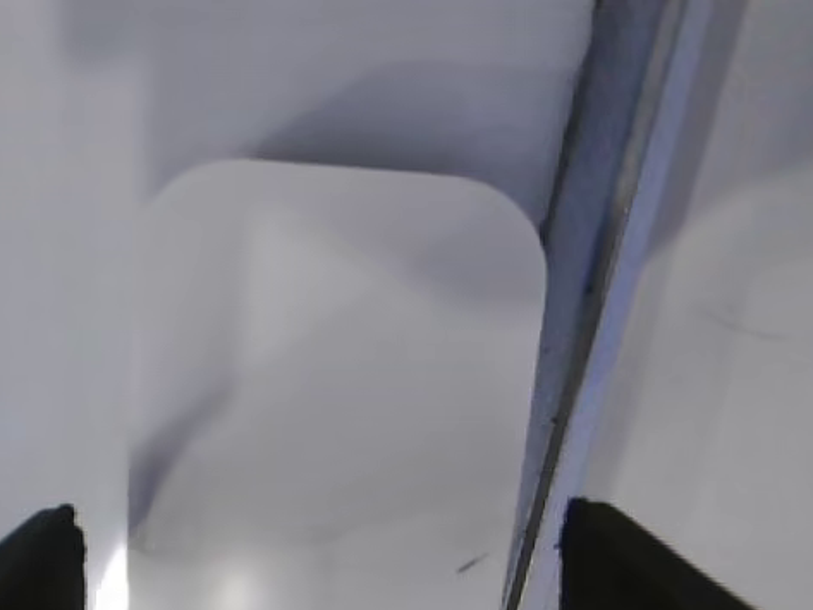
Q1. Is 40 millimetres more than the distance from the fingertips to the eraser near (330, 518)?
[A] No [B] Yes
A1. [B] Yes

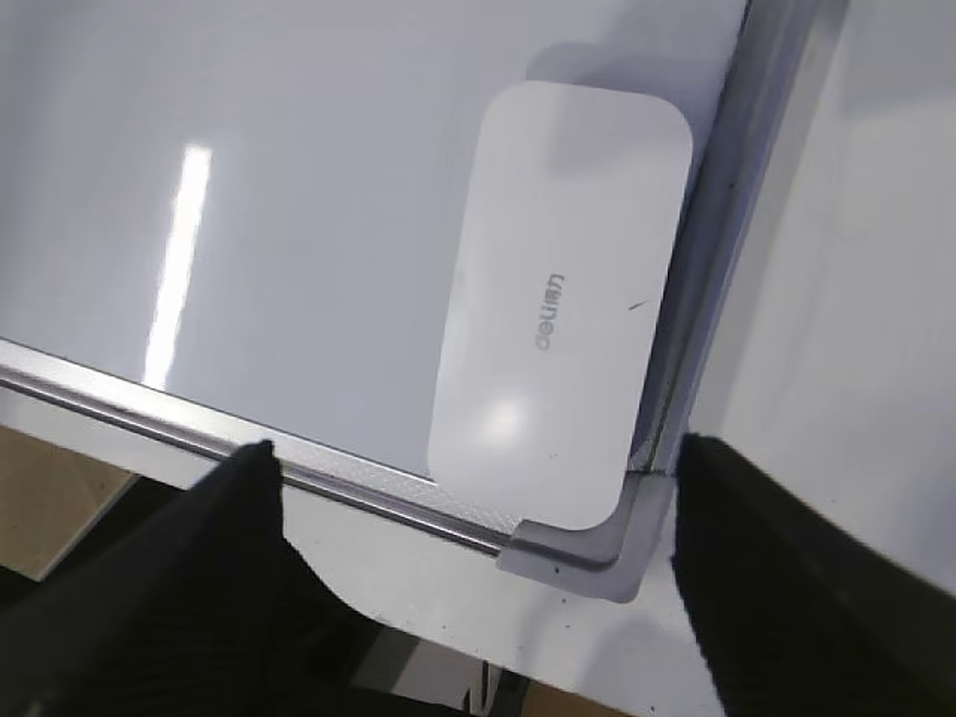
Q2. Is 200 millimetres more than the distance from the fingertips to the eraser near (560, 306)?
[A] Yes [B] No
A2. [A] Yes

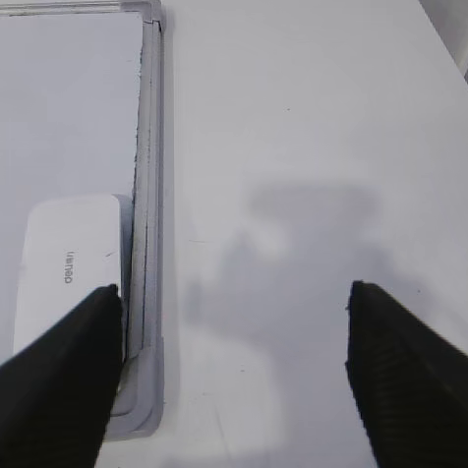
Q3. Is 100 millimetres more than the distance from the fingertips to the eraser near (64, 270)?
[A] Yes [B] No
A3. [B] No

